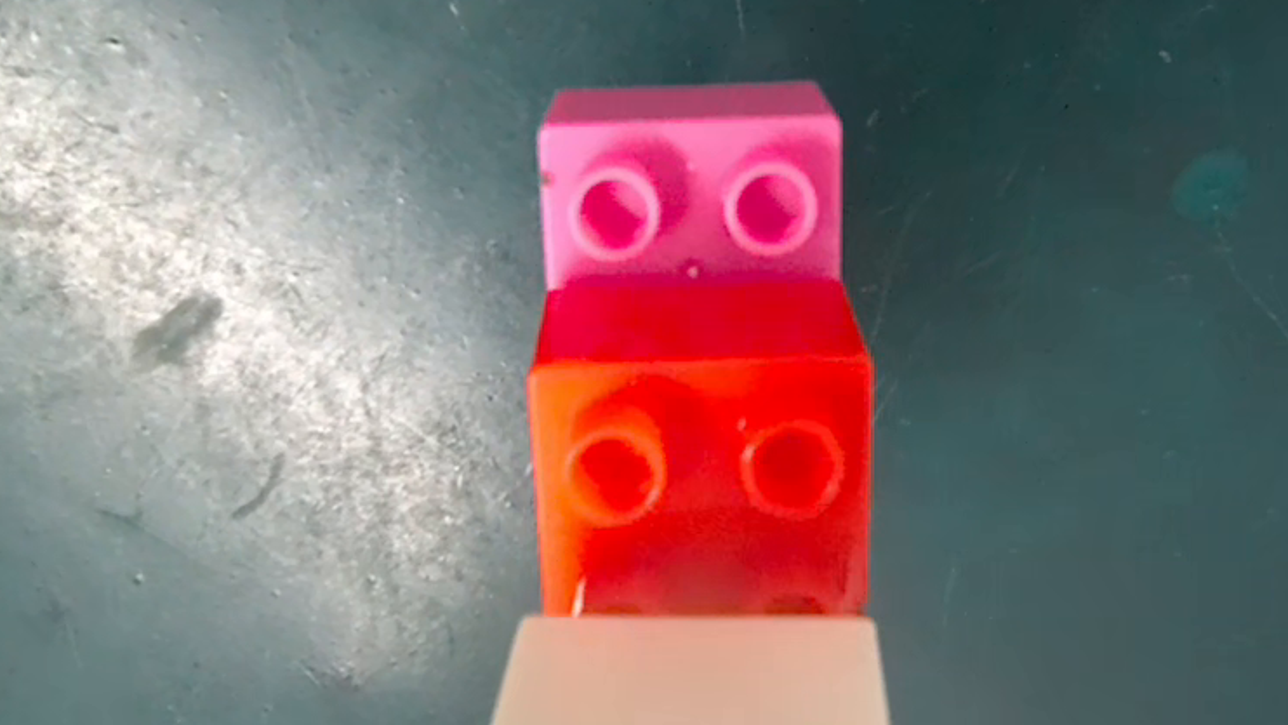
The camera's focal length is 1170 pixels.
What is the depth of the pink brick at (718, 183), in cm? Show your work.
True size ≈ 3.2 cm
Endpoints: (542, 189), (840, 179)
Size in pixels = √((840 − 542)² + (189 − 179)²) = 298 px
Distance from the camera = focal length × true size / size in pixels = 1170 × 3.2 / 298 = 12.6 cm
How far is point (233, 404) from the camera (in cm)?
23.8
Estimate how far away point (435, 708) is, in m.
0.26
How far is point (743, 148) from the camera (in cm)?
12.5
